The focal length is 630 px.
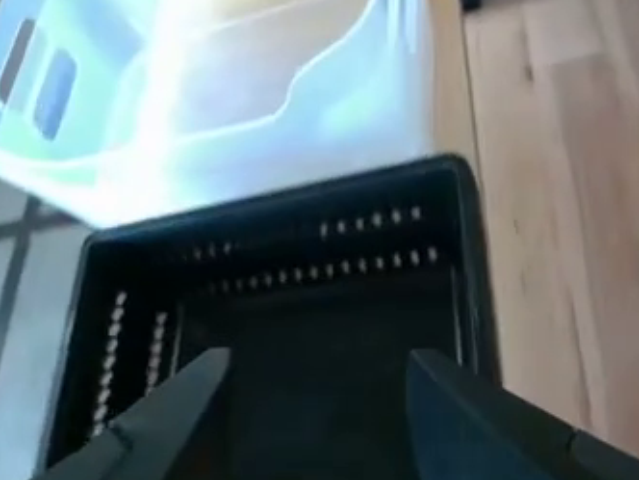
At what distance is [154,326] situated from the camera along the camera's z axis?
0.270 metres

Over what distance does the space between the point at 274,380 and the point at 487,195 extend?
0.241 metres

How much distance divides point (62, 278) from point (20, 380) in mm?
338

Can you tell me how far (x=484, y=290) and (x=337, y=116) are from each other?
86 millimetres

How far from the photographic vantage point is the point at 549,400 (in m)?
0.358

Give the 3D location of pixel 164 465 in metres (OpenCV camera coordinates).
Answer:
(-0.016, 0.023, 0.062)

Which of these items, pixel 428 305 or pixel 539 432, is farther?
pixel 428 305

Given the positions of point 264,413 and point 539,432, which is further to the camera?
point 264,413

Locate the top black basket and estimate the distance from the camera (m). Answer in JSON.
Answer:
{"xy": [281, 353], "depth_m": 0.260}

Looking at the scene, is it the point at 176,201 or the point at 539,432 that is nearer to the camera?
the point at 539,432

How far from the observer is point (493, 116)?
465 mm

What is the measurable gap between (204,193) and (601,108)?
0.992 ft

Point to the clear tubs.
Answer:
[214,53]

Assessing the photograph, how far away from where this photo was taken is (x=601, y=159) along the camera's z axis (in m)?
0.416

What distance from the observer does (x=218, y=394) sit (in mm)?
84

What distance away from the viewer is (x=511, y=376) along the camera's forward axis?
0.372 m

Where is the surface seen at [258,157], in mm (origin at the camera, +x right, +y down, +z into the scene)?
(-24, -32, 241)

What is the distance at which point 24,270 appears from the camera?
201.8 centimetres

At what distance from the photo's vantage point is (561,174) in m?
0.422
